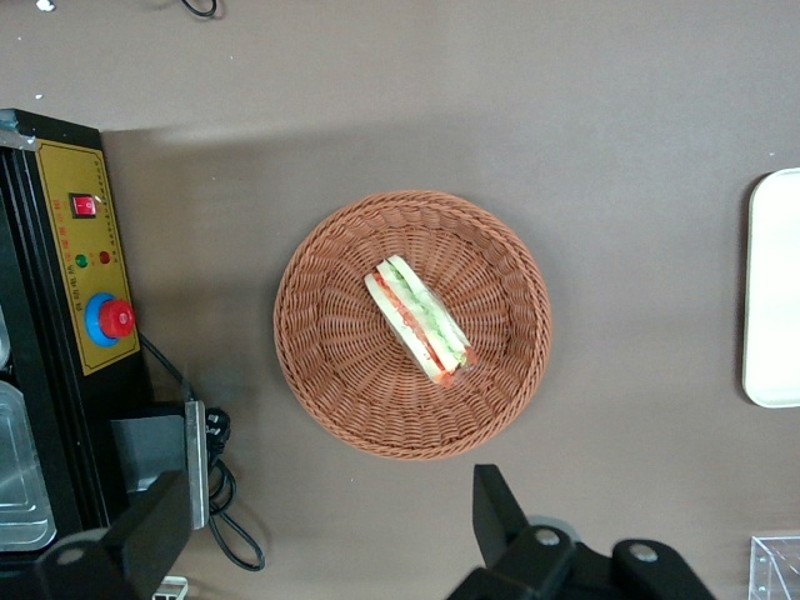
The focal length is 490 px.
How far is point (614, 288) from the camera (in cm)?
54.4
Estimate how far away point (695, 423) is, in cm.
56.8
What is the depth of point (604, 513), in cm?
59.7
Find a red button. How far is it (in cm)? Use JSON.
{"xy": [111, 318], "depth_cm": 51.7}
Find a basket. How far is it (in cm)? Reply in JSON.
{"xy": [329, 363], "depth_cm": 57.0}
